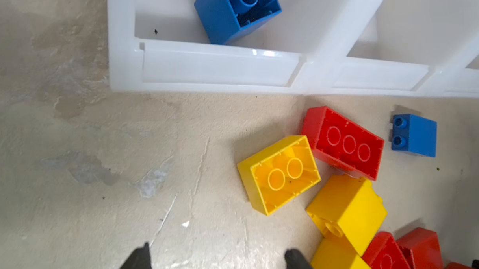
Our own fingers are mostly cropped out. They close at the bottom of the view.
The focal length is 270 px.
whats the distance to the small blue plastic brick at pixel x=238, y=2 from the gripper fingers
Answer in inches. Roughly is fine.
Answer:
The fingertips are 5 inches from the small blue plastic brick at pixel x=238, y=2.
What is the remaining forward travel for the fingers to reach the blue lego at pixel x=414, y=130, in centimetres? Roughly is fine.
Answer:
About 14 centimetres along the axis.
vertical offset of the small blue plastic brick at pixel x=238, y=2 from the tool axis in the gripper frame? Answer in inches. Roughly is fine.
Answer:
The TCP, moving up or down in gripper coordinates to center on the small blue plastic brick at pixel x=238, y=2, needs to go 3 inches up.
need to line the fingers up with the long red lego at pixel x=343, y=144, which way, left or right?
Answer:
Should be right.
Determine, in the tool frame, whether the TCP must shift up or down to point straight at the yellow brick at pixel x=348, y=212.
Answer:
For pointing at the yellow brick at pixel x=348, y=212, the required vertical shift in the tool frame is down.
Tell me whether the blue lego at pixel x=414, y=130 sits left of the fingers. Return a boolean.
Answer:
False
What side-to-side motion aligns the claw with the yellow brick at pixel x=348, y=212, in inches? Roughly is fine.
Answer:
From here, 4 inches right.
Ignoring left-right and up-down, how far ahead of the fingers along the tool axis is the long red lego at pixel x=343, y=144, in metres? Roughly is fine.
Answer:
It's 0.10 metres.
